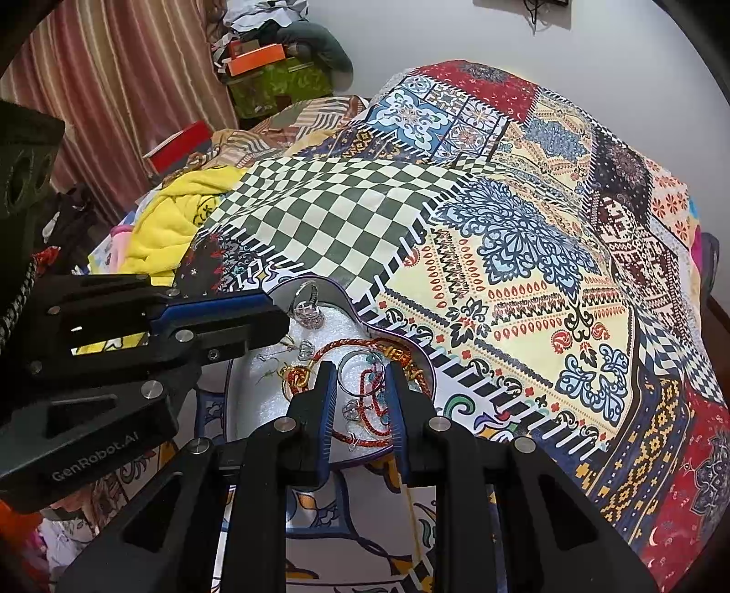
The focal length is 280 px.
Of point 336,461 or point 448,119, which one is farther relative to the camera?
point 448,119

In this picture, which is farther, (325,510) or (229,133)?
(229,133)

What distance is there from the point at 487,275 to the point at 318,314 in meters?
0.098

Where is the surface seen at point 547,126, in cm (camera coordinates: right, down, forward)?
(35.1, -32.0, 34.9)

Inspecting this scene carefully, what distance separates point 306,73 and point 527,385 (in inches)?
63.93

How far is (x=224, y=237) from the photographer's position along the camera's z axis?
205mm

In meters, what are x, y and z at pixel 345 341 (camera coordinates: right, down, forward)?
(-0.005, 0.020, 0.139)

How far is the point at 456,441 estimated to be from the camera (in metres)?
0.067

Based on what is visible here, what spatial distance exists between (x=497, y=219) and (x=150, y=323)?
20.9cm

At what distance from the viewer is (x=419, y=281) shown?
0.530 feet

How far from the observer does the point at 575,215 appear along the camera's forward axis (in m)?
0.224

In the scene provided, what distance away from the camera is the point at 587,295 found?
0.431 ft

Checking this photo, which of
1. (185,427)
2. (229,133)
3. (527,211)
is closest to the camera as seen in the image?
(185,427)

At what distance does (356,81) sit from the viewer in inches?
48.12

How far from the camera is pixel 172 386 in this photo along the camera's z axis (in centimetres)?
6.9

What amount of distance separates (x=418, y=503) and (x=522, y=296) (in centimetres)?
12.3

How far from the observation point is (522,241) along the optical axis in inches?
6.01

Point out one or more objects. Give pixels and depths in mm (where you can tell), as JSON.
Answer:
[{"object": "heart-shaped purple-rimmed tray", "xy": [319, 284], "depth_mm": 146}, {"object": "plain silver hoop", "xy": [358, 373]}, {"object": "silver ring", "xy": [309, 307]}]
